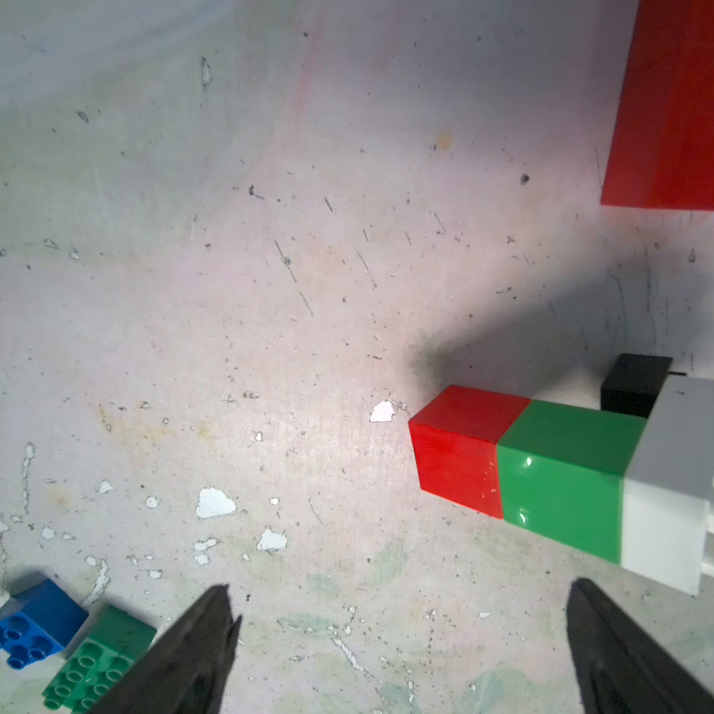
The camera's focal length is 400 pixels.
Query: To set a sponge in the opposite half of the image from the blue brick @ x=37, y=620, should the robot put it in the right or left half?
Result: Right
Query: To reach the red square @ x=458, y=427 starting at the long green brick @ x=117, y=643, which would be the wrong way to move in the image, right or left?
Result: Left
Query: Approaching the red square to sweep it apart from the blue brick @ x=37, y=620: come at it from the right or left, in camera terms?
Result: Left
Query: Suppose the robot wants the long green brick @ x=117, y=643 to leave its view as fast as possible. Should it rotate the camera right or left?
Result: Right
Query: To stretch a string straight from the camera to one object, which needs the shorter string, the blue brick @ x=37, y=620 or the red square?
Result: The red square
